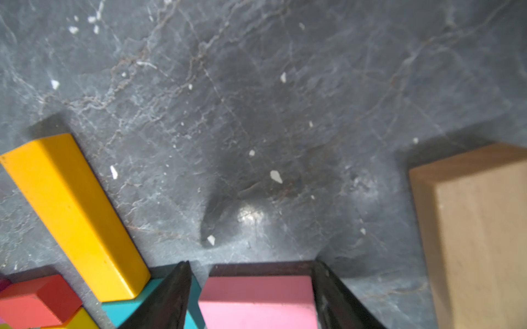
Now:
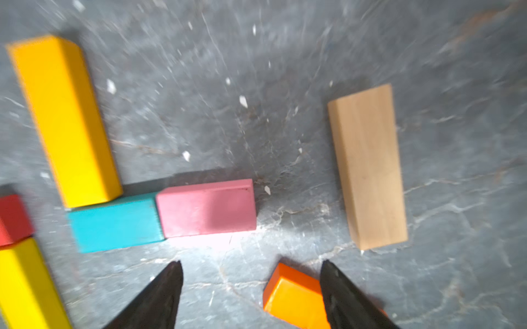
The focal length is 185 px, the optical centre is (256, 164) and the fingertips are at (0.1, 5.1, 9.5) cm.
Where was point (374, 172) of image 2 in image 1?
[498, 282]
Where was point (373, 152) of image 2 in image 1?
[499, 256]
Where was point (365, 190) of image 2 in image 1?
[479, 303]
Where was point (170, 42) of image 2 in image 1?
[168, 113]
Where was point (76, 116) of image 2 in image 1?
[83, 221]
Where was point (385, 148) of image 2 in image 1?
[524, 251]
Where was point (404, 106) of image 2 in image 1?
out of view
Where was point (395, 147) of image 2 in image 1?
out of view
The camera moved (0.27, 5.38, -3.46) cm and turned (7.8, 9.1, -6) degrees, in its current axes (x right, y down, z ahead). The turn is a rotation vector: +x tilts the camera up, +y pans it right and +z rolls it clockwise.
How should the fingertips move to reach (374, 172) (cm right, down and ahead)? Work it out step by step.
Match in image 1: (498, 282)
Lens distortion: small
Corrected for the turn = (498, 282) rotated by (-7.8, -9.1, 6) degrees = (437, 319)
Parallax in y = 319 - 172 = 147 px
Pixels from centre = 319 - 164 = 155 px
Depth = (focal length * move down - pixels from centre * move ahead) / parallax = (185 * 5.38 - 155 * (-3.46)) / 147 = (995.3 - (-536.3)) / 147 = 1531.6 / 147 = 10.4 cm
Right of the camera = (x - centre x) * depth / focal length = (374 - 256) * 10.4 / 185 = 6.6 cm
Down from the camera = (y - centre y) * depth / focal length = (172 - 164) * 10.4 / 185 = 0.4 cm
From the fingertips = (right, down, depth) - fingertips = (6.6, 0.4, 10.4) - (0.1, 5.1, 9.5) = (6.5, -4.7, 0.9) cm
If I closed now, would that point be between the fingertips? no
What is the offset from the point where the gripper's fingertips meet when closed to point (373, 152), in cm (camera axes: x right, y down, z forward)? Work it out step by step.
Match in image 1: (499, 256)
Lens distortion: small
Corrected for the turn = (499, 256) rotated by (-7.8, -9.1, 6) degrees = (437, 292)
Parallax in y = 292 - 152 = 140 px
Pixels from centre = 292 - 164 = 128 px
Depth = (focal length * move down - pixels from centre * move ahead) / parallax = (185 * 5.38 - 128 * (-3.46)) / 140 = (995.3 - (-442.88)) / 140 = 1438.18 / 140 = 10.3 cm
Right of the camera = (x - centre x) * depth / focal length = (373 - 256) * 10.3 / 185 = 6.5 cm
Down from the camera = (y - centre y) * depth / focal length = (152 - 164) * 10.3 / 185 = -0.7 cm
From the fingertips = (right, down, depth) - fingertips = (6.5, -0.7, 10.3) - (0.1, 5.1, 9.5) = (6.4, -5.8, 0.8) cm
If I closed now, would that point be between the fingertips? no
